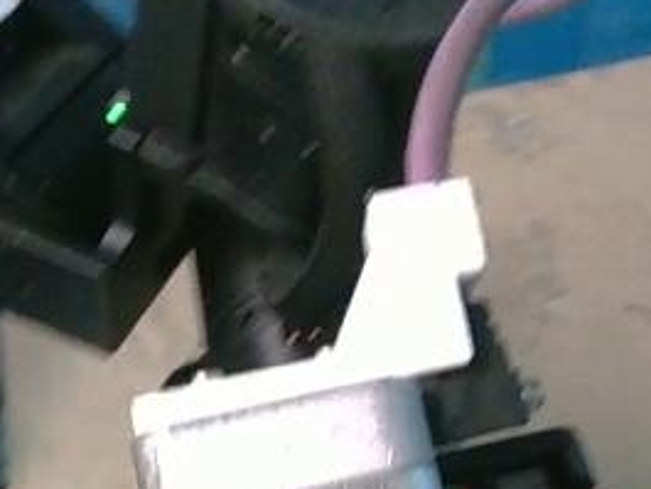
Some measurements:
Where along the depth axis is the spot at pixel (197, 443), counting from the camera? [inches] 5.3 in
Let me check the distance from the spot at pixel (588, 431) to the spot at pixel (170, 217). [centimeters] 32.5 cm
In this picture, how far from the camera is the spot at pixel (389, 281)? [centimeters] 15.1 cm
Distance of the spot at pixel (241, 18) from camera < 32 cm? yep
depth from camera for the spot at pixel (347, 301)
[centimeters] 22.5 cm
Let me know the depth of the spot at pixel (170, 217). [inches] 9.8 in
